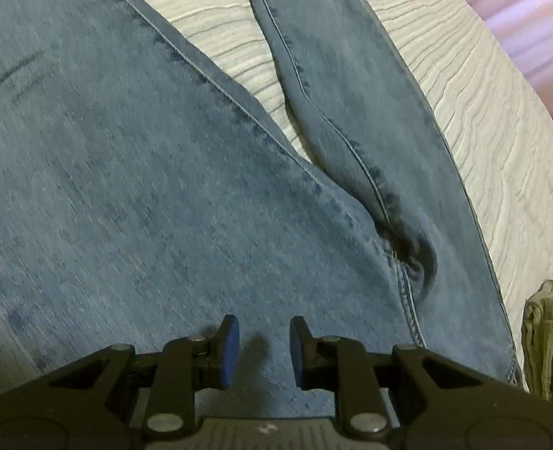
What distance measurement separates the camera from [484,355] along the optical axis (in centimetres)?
31.2

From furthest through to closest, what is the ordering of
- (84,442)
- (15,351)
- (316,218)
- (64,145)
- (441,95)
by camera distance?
(441,95)
(316,218)
(64,145)
(15,351)
(84,442)

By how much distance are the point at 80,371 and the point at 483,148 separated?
571 mm

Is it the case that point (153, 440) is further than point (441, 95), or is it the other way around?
point (441, 95)

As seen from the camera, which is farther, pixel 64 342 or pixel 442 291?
pixel 442 291

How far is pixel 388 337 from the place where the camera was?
0.228 m

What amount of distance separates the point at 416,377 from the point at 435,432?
2.2 cm

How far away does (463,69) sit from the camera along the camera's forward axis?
544mm

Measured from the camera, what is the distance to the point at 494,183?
464mm

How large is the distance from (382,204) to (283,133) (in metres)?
0.096

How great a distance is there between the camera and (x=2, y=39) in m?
0.141

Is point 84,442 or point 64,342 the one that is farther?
point 64,342

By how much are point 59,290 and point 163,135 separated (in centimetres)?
10.2

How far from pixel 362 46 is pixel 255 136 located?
0.743 feet

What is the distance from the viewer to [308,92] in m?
0.278

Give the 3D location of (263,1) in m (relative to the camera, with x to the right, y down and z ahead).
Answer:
(-0.011, -0.222, 0.295)

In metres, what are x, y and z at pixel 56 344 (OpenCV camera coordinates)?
(-0.091, 0.048, 0.118)

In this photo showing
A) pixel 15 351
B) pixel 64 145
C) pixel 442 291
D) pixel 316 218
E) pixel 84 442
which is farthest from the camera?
pixel 442 291

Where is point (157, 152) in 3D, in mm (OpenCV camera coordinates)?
(-65, -41, 183)

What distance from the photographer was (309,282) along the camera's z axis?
211 millimetres

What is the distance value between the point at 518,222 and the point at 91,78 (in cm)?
60.3

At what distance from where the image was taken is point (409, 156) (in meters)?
0.328

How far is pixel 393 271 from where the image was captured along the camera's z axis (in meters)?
0.245
